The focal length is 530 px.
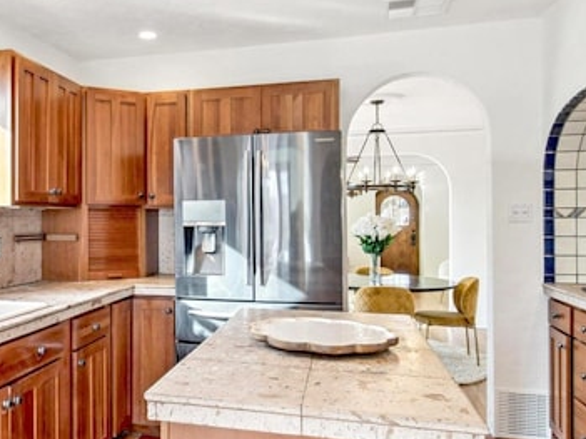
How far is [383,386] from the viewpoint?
1.33 meters

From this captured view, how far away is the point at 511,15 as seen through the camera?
345 cm

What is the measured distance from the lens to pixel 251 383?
130cm

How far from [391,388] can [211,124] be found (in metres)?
2.46

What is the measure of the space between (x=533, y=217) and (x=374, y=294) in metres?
1.31

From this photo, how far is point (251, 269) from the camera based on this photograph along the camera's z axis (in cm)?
299

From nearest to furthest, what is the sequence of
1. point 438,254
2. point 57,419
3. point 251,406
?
point 251,406
point 57,419
point 438,254

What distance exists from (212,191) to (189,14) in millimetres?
1041

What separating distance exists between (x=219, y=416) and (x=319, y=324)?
784mm

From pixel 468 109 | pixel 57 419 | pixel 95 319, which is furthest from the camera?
pixel 468 109

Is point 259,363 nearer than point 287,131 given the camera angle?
Yes

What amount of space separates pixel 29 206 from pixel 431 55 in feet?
8.60

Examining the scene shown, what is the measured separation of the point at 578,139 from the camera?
132 inches

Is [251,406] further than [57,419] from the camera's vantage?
No

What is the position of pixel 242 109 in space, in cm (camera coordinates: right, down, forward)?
(-33, -71, 340)

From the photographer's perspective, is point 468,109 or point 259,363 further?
point 468,109

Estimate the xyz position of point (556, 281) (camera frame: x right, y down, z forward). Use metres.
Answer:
(1.51, 0.37, 3.38)

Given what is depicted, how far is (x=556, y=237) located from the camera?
3.38 meters

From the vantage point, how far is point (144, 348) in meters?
3.07

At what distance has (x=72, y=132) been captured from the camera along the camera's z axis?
309 cm

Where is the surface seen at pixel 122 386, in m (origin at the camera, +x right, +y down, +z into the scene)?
(-1.01, 0.99, 2.96)

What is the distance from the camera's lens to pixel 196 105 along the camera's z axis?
3.44 m

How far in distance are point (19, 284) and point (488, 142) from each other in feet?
9.99
